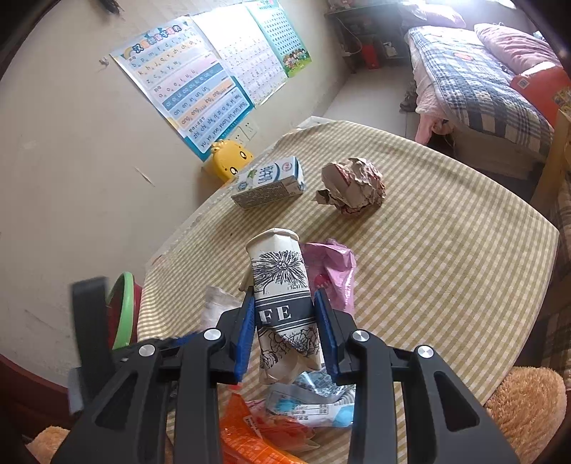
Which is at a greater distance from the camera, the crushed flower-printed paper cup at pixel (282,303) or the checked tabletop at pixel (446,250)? checked tabletop
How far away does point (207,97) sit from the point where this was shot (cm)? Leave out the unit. 68.0
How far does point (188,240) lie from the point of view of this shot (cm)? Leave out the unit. 39.7
